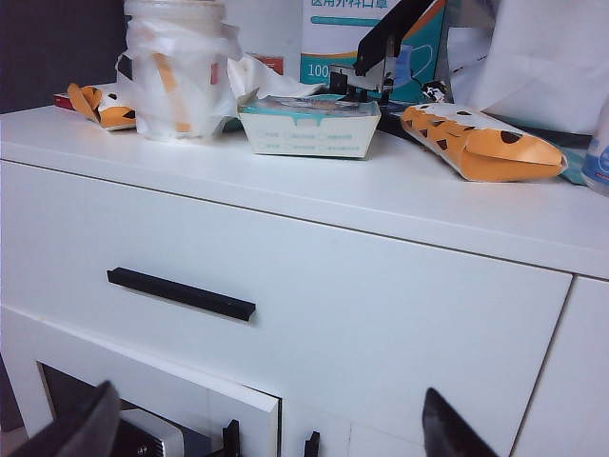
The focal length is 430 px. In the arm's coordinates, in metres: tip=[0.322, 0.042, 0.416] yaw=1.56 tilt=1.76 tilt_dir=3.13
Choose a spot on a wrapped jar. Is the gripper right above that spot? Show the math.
Wrapped jar: pixel (176, 67)
Where the gripper would land: below the picture
Gap right in the picture ≈ -0.117 m
Gap up in the picture ≈ 0.336 m
Picture right, in the arm's axes = (cos(yaw), sin(yaw)) = (cos(1.56), sin(1.56)) = (0.011, 1.000)
Picture up, in the arm's axes = (-sin(yaw), cos(yaw)) = (-1.000, 0.011)
Move = gap right · picture right + gap up · picture up = -0.117 · (0.011, 1.000) + 0.336 · (-1.000, 0.011) = (-0.337, -0.113) m
Target = tip + move = (0.322, 0.042) + (-0.337, -0.113) = (-0.015, -0.071) m
Distance to move = √((-0.337)² + (-0.113)²) = 0.355 m
Lined up (within 0.02 m)? 0.355 ≥ 0.02, so no
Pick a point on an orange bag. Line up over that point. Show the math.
Orange bag: pixel (475, 143)
Where the gripper would land: below the picture
Gap right in the picture ≈ 0.130 m
Gap up in the picture ≈ 0.256 m
Picture right, in the arm's axes = (cos(yaw), sin(yaw)) = (cos(1.56), sin(1.56)) = (0.011, 1.000)
Picture up, in the arm's axes = (-sin(yaw), cos(yaw)) = (-1.000, 0.011)
Move = gap right · picture right + gap up · picture up = 0.130 · (0.011, 1.000) + 0.256 · (-1.000, 0.011) = (-0.255, 0.133) m
Target = tip + move = (0.322, 0.042) + (-0.255, 0.133) = (0.067, 0.175) m
Distance to move = √((-0.255)² + 0.133²) = 0.288 m
Lined up to begin with (within 0.02 m)? 0.288 ≥ 0.02, so no
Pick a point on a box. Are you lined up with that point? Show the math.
Box: pixel (310, 123)
Where the gripper would land: below the picture
Gap right in the picture ≈ 0.005 m
Gap up in the picture ≈ 0.305 m
Picture right, in the arm's axes = (cos(yaw), sin(yaw)) = (cos(1.56), sin(1.56)) = (0.011, 1.000)
Picture up, in the arm's axes = (-sin(yaw), cos(yaw)) = (-1.000, 0.011)
Move = gap right · picture right + gap up · picture up = 0.005 · (0.011, 1.000) + 0.305 · (-1.000, 0.011) = (-0.305, 0.008) m
Target = tip + move = (0.322, 0.042) + (-0.305, 0.008) = (0.017, 0.050) m
Distance to move = √((-0.305)² + 0.008²) = 0.305 m
Lined up (within 0.02 m)? 0.305 ≥ 0.02, so no
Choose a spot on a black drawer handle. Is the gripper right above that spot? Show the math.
Black drawer handle: pixel (182, 294)
Where the gripper would land: below the picture
Gap right in the picture ≈ -0.105 m
Gap up in the picture ≈ 0.260 m
Picture right, in the arm's axes = (cos(yaw), sin(yaw)) = (cos(1.56), sin(1.56)) = (0.011, 1.000)
Picture up, in the arm's axes = (-sin(yaw), cos(yaw)) = (-1.000, 0.011)
Move = gap right · picture right + gap up · picture up = -0.105 · (0.011, 1.000) + 0.260 · (-1.000, 0.011) = (-0.261, -0.102) m
Target = tip + move = (0.322, 0.042) + (-0.261, -0.102) = (0.061, -0.060) m
Distance to move = √((-0.261)² + (-0.102)²) = 0.280 m
Lined up (within 0.02 m)? 0.280 ≥ 0.02, so no
